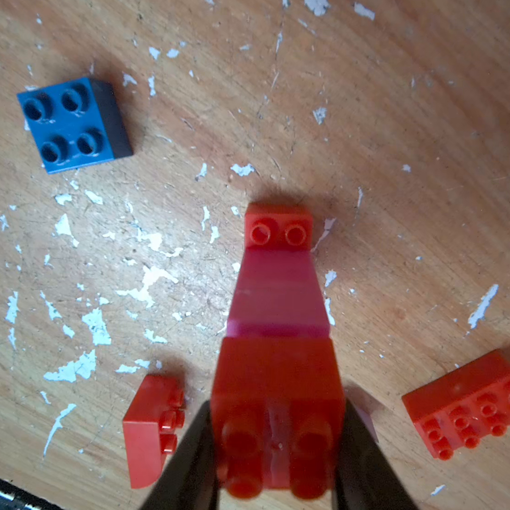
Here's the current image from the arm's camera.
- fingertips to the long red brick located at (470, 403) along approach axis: 57 mm
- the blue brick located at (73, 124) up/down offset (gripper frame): 70 mm up
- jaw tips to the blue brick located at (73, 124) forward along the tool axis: 75 mm
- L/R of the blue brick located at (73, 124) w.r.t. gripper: Left
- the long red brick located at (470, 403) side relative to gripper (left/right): Right
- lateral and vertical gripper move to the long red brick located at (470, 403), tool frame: 109 mm right / 68 mm down
